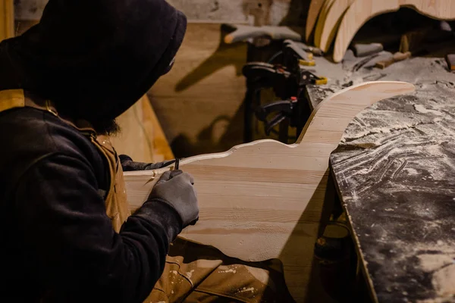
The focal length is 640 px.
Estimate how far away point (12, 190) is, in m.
1.093
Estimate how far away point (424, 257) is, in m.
1.112
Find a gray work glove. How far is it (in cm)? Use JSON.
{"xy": [177, 195], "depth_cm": 126.7}
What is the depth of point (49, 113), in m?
1.133
